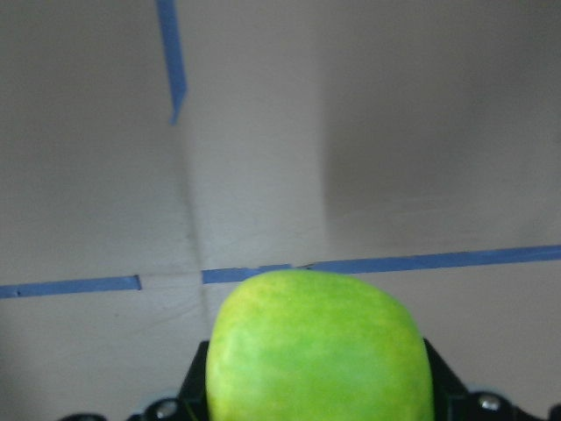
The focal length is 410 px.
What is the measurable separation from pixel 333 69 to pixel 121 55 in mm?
124

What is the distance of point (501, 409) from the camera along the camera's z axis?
10.3cm

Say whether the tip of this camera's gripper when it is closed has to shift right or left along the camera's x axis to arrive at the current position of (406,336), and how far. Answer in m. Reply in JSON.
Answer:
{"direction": "right", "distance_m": 0.033}

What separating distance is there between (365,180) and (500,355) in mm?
166

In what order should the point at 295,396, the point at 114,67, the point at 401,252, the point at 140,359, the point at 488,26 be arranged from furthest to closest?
1. the point at 140,359
2. the point at 401,252
3. the point at 114,67
4. the point at 488,26
5. the point at 295,396

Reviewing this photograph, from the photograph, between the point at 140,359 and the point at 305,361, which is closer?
the point at 305,361

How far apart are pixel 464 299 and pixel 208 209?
184 mm

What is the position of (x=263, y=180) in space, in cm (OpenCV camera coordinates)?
(-1.1, -2.0, 25.9)

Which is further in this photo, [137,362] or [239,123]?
[137,362]

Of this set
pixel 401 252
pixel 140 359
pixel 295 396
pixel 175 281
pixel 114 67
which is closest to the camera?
pixel 295 396

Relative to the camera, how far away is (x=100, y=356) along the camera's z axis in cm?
31.8

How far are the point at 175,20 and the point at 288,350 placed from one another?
190 mm

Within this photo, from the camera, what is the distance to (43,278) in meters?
0.298

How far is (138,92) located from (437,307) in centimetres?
24.1

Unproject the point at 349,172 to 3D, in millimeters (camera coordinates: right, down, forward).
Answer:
(42, -25, 253)

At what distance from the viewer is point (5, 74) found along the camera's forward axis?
9.79 inches

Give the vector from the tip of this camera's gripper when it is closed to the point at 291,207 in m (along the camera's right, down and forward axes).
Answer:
(-0.006, -0.061, 0.103)

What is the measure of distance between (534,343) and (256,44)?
275 millimetres

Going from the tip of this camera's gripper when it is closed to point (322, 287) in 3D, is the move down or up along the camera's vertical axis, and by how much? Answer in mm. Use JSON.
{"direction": "up", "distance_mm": 28}

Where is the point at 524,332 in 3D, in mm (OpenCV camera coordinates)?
(170, 85, 284)

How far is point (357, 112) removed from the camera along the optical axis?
0.786 ft

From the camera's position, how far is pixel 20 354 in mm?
325

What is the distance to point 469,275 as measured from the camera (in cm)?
27.2

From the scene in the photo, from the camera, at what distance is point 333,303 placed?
153mm

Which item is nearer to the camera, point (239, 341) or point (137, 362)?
point (239, 341)

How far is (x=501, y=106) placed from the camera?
0.233 meters

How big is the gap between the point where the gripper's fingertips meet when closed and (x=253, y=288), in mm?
36
